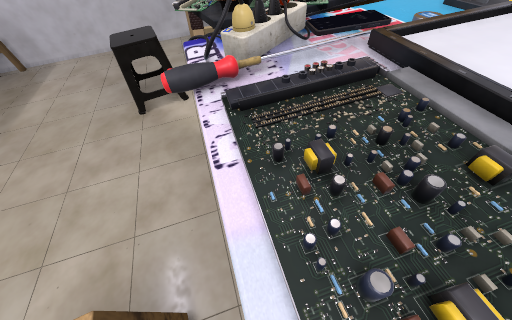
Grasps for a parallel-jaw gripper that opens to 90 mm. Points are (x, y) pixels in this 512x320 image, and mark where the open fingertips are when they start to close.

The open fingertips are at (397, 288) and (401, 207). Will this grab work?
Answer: No

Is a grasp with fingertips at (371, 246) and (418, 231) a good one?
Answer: Yes

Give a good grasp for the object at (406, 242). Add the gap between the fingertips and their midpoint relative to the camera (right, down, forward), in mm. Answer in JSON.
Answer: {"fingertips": [[377, 250], [417, 234]], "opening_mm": 30, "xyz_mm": [90, 52, 133]}

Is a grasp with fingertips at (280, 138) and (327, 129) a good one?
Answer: No

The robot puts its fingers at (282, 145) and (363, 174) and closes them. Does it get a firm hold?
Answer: No

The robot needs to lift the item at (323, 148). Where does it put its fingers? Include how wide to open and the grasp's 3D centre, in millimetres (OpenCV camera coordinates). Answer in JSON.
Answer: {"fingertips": [[298, 166], [340, 159]], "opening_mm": 37, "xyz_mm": [54, 3, 176]}

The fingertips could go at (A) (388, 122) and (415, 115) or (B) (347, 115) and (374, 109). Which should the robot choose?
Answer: A

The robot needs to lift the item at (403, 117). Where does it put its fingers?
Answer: [[389, 122], [419, 118]]

